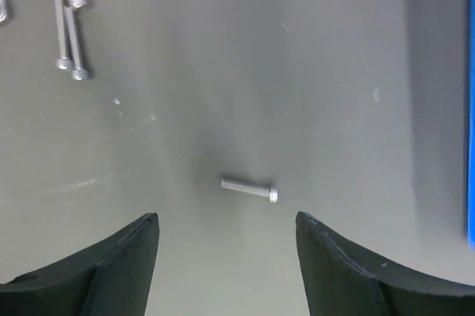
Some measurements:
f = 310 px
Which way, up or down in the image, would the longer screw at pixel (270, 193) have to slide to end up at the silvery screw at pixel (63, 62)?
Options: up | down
up
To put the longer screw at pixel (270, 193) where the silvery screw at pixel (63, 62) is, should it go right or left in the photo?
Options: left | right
left
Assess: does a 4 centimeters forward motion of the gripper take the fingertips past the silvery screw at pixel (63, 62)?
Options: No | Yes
No
